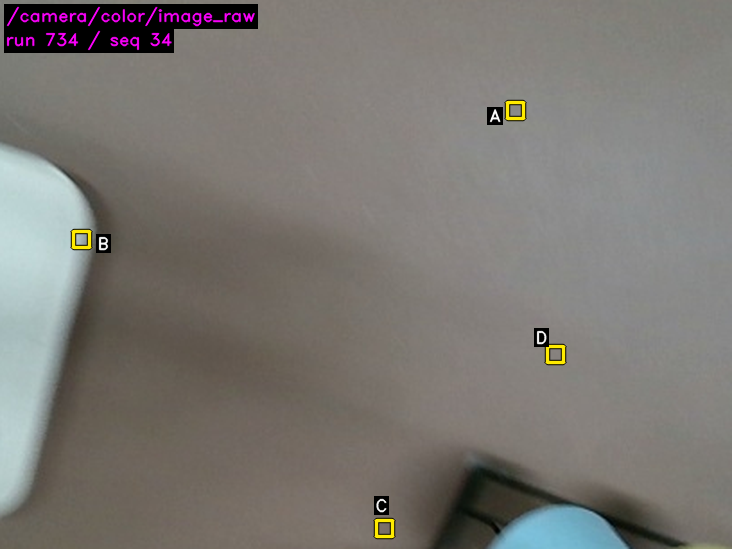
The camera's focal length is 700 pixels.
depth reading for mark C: 0.418 meters
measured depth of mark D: 0.406 meters
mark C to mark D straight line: 0.148 meters
